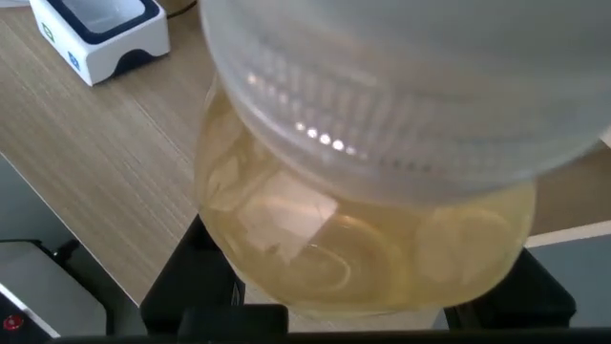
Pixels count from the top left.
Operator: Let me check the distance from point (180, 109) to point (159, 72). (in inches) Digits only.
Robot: 2.4
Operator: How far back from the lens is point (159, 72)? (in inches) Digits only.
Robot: 15.8
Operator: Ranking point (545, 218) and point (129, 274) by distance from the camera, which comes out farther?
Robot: point (545, 218)
